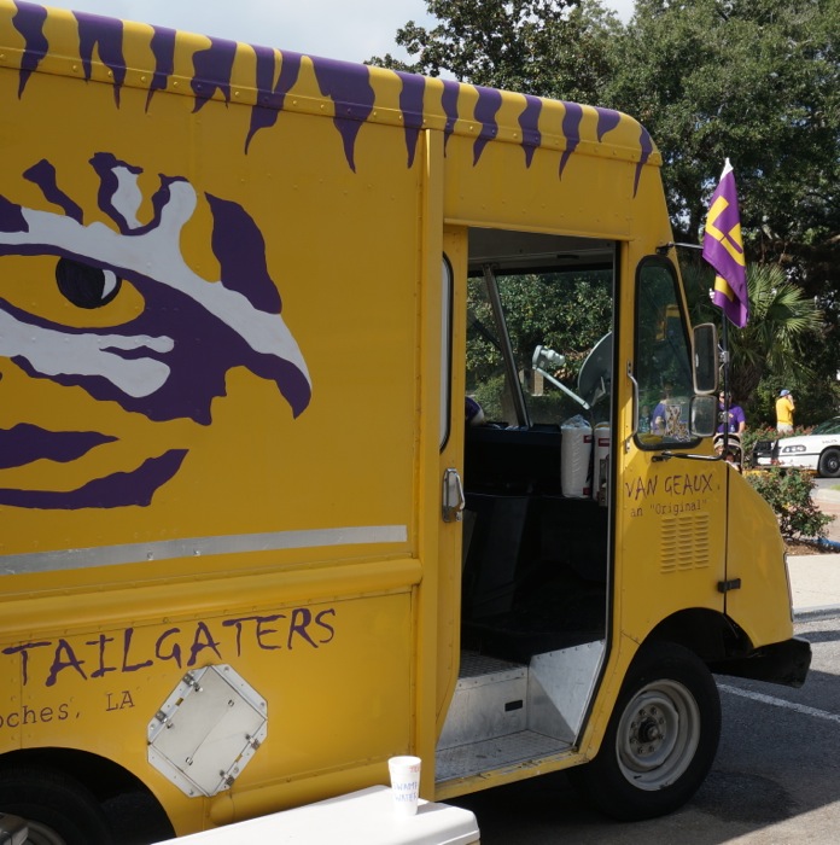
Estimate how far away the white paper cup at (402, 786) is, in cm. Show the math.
Edge pixels: (404, 755), (404, 817)
Physical size ~ 19.7 cm
Apparent size = 817 - 755 = 62 px
Focal length ~ 1200 px
Depth = focal length * physical size / apparent size = 1200 * 19.7 / 62 = 381.3 cm
